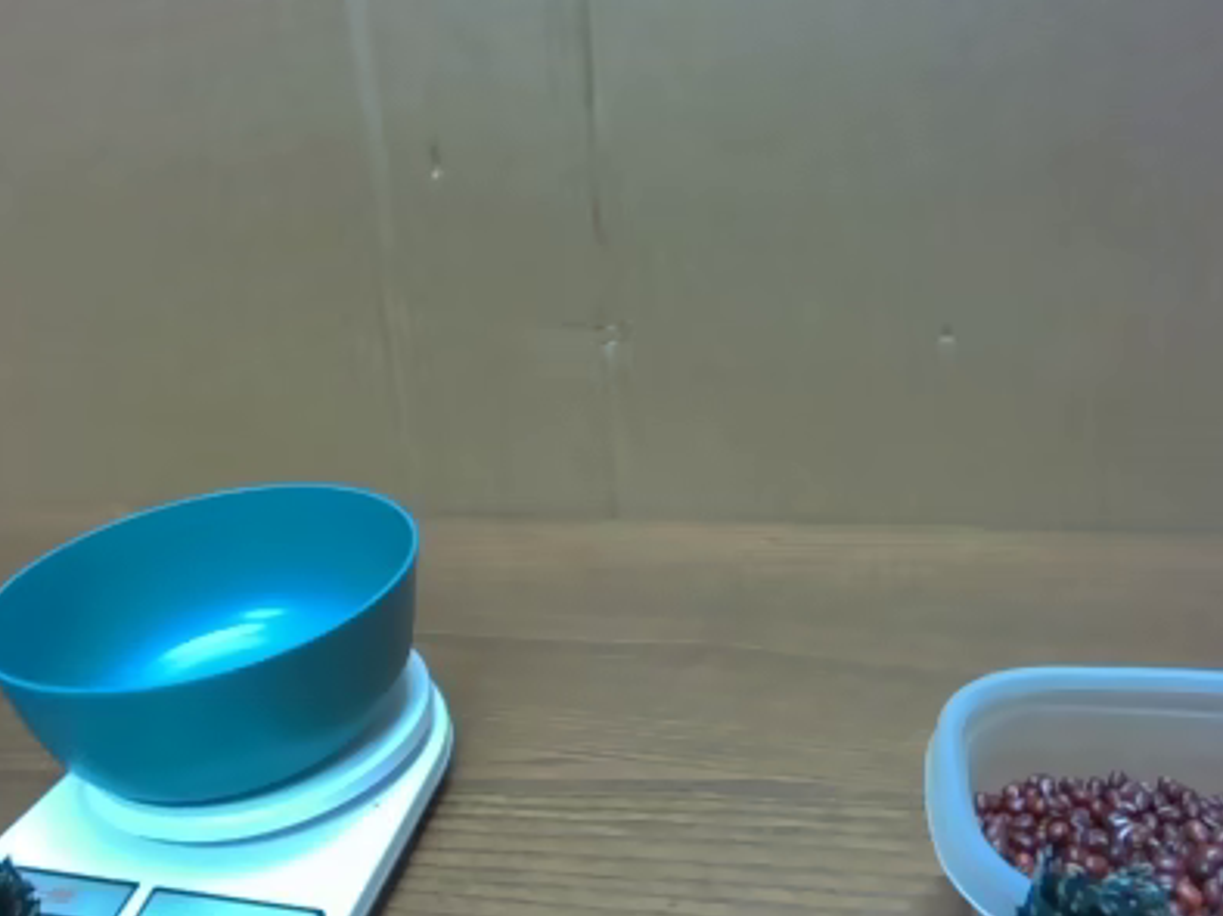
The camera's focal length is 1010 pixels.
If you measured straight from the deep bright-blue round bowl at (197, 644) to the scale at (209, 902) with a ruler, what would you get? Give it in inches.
5.7
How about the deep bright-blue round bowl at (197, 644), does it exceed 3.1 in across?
Yep.
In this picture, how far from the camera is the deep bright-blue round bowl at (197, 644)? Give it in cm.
45.4
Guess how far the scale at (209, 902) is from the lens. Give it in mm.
339
